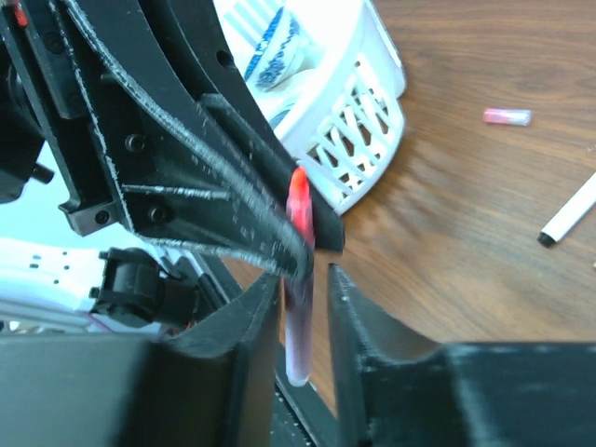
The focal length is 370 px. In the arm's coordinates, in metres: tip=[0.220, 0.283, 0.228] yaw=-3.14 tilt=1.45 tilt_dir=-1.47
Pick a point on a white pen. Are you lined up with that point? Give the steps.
White pen: pixel (570, 214)
Going straight down, the gripper lands at: (302, 273)
Offset right in the image ≈ 0.098 m
Offset up in the image ≈ 0.091 m
Image right, in the arm's axes = (cos(yaw), sin(yaw)) = (cos(-3.14), sin(-3.14)) = (-1.000, -0.002)
Image up, in the arm's axes = (-sin(yaw), cos(yaw)) = (0.002, -1.000)
Move = offset right × image right + offset up × image up = 0.098 × (-1.000, -0.002) + 0.091 × (0.002, -1.000) = (-0.098, -0.091) m
New position = tip + move = (0.220, 0.283) + (-0.098, -0.091) = (0.122, 0.192) m
Length of the move = √((-0.098)² + (-0.091)²) = 0.134 m
Lined up (within 0.02 m)? 0.134 ≥ 0.02, so no
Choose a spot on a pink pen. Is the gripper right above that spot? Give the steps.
Pink pen: pixel (299, 209)
Going straight down, the gripper lands at: (302, 273)
Offset right in the image ≈ 0.023 m
Offset up in the image ≈ 0.006 m
Image right, in the arm's axes = (cos(yaw), sin(yaw)) = (cos(-3.14), sin(-3.14)) = (-1.000, -0.002)
Image up, in the arm's axes = (-sin(yaw), cos(yaw)) = (0.002, -1.000)
Move = offset right × image right + offset up × image up = 0.023 × (-1.000, -0.002) + 0.006 × (0.002, -1.000) = (-0.023, -0.006) m
New position = tip + move = (0.220, 0.283) + (-0.023, -0.006) = (0.197, 0.277) m
Length of the move = √((-0.023)² + (-0.006)²) = 0.024 m
Lined up (within 0.02 m)? 0.024 ≥ 0.02, so no
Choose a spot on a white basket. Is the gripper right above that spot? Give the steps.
White basket: pixel (336, 115)
Going straight down, the gripper lands at: (302, 273)
Offset right in the image ≈ -0.030 m (as if seen from straight overhead; perspective puts the point's pixel right of the landing spot)
Offset up in the image ≈ 0.183 m
Image right, in the arm's axes = (cos(yaw), sin(yaw)) = (cos(-3.14), sin(-3.14)) = (-1.000, -0.002)
Image up, in the arm's axes = (-sin(yaw), cos(yaw)) = (0.002, -1.000)
Move = offset right × image right + offset up × image up = -0.030 × (-1.000, -0.002) + 0.183 × (0.002, -1.000) = (0.030, -0.183) m
New position = tip + move = (0.220, 0.283) + (0.030, -0.183) = (0.250, 0.100) m
Length of the move = √(0.030² + (-0.183)²) = 0.185 m
Lined up (within 0.02 m)? 0.185 ≥ 0.02, so no
